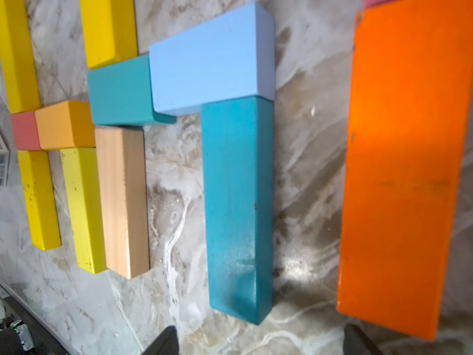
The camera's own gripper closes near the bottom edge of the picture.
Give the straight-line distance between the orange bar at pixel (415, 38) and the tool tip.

About 10.6 cm.

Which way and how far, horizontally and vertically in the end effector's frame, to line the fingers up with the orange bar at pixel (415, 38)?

Right: 3.9 cm and up: 9.7 cm.

